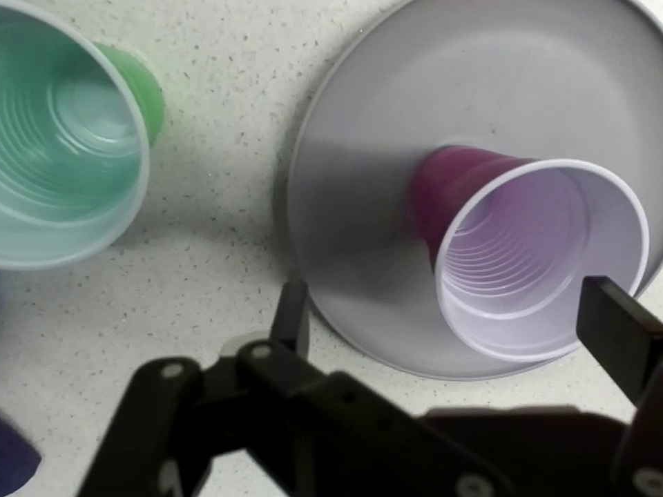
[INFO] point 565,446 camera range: 3 inches
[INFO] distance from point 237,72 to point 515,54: 6 inches
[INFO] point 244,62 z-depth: 11 inches
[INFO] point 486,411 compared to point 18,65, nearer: point 486,411
